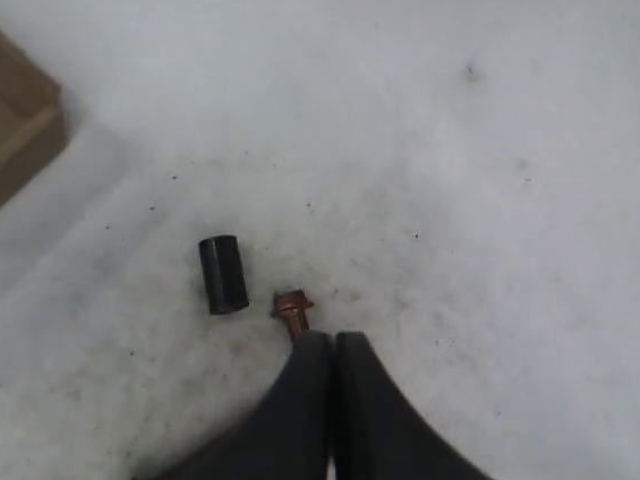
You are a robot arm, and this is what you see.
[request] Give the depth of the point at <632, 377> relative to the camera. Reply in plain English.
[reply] Its depth is about 29.8 centimetres.
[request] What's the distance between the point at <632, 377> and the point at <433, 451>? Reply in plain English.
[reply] Just about 27.2 centimetres.
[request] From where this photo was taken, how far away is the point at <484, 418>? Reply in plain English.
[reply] I'd say 26.8 centimetres.
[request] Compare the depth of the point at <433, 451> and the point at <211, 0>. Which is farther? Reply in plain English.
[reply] The point at <211, 0> is further away.
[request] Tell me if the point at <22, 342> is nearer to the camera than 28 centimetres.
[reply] yes
